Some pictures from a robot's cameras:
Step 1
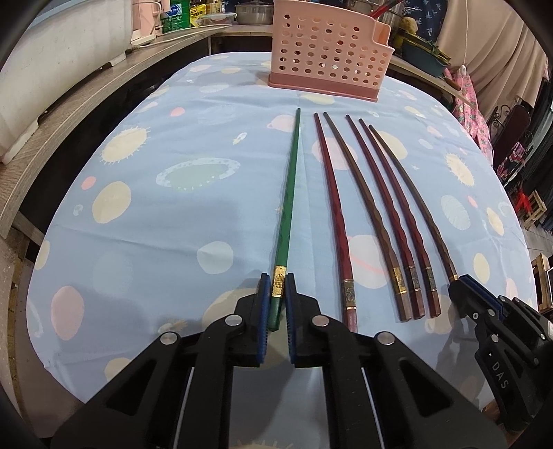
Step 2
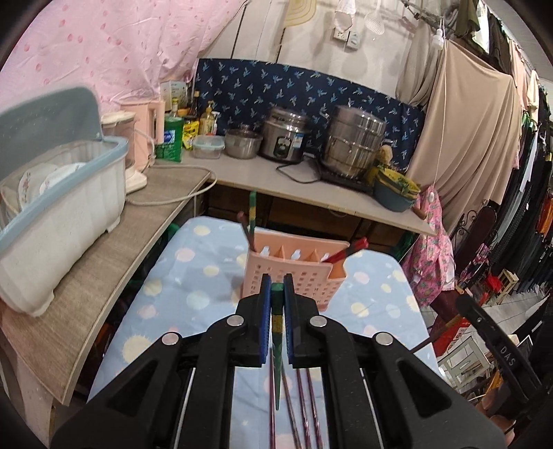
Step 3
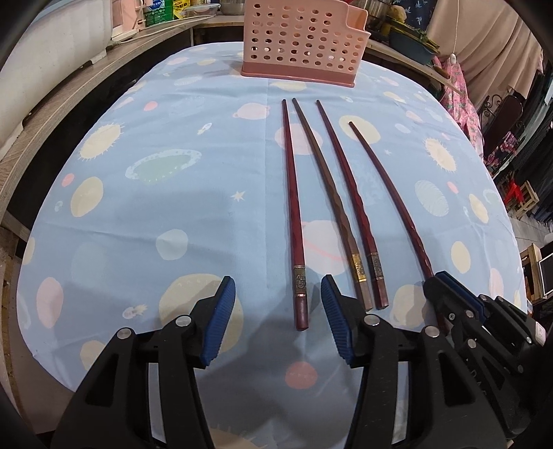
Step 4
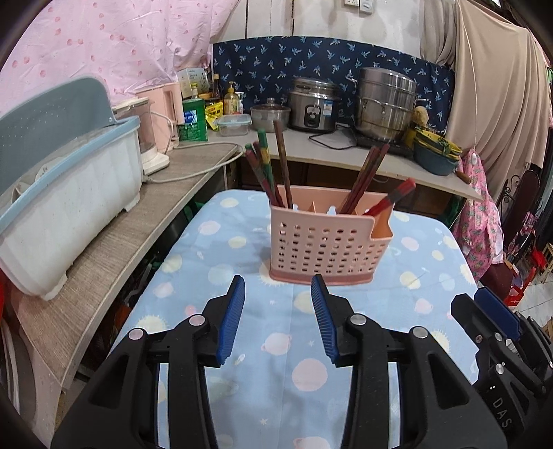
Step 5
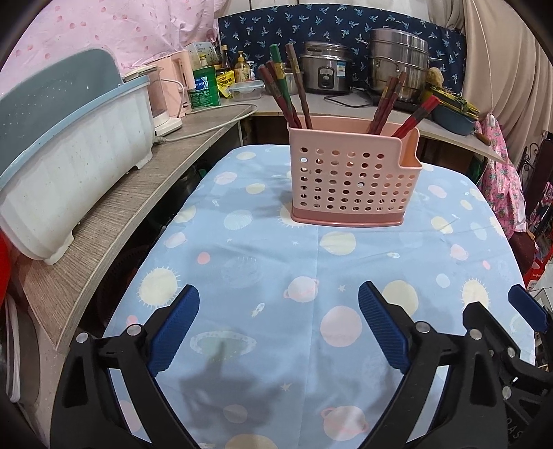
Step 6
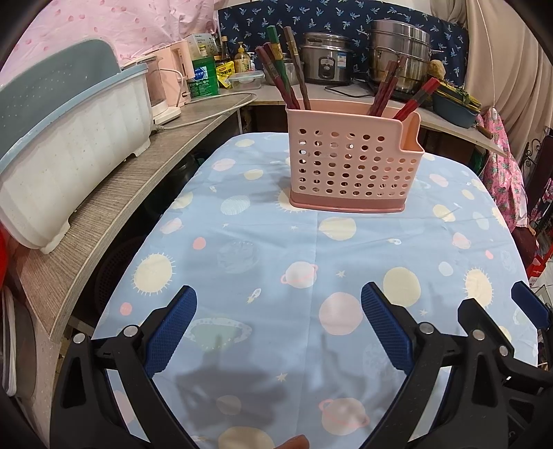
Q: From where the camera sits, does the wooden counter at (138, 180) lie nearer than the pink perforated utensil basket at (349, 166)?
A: No.
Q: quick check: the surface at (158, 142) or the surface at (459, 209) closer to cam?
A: Between the surface at (158, 142) and the surface at (459, 209), the one that comes first in depth is the surface at (459, 209).
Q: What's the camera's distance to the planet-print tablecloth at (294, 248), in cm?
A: Measured from the camera, the planet-print tablecloth at (294, 248) is 26.4 cm away.
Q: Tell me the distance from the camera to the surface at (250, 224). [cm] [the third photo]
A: The surface at (250, 224) sits 14.7 cm from the camera.
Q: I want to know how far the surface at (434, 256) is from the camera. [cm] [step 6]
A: The surface at (434, 256) sits 23.2 cm from the camera.
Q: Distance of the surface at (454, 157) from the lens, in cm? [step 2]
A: The camera is separated from the surface at (454, 157) by 96.9 cm.
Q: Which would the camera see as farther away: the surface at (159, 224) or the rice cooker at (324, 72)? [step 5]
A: Comparing the surface at (159, 224) with the rice cooker at (324, 72), the object at greater depth is the rice cooker at (324, 72).
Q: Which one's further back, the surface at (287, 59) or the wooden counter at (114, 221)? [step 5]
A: Of the two, the surface at (287, 59) and the wooden counter at (114, 221), the farther is the surface at (287, 59).
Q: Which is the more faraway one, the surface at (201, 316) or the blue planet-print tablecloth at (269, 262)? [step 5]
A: Of the two, the surface at (201, 316) and the blue planet-print tablecloth at (269, 262), the farther is the blue planet-print tablecloth at (269, 262).
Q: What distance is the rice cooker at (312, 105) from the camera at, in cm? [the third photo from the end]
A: The camera is separated from the rice cooker at (312, 105) by 83.2 cm.
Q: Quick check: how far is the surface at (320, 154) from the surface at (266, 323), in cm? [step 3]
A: The surface at (320, 154) and the surface at (266, 323) are 14.7 cm apart.
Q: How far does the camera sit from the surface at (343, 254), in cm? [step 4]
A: The distance between the lens and the surface at (343, 254) is 30.1 cm.
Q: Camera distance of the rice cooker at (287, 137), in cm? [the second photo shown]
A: The depth of the rice cooker at (287, 137) is 94.6 cm.
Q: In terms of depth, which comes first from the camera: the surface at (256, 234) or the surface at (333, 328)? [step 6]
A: Checking the surface at (256, 234) against the surface at (333, 328), the one with less depth is the surface at (333, 328).
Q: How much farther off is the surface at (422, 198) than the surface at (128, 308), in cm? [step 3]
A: The distance from the camera to the surface at (422, 198) exceeds that to the surface at (128, 308) by 7.1 cm.
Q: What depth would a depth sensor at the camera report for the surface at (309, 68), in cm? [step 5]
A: Seen from the camera, the surface at (309, 68) lies at a depth of 75.9 cm.
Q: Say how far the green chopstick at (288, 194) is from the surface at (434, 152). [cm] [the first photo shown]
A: Between the green chopstick at (288, 194) and the surface at (434, 152), the distance is 23.6 cm.
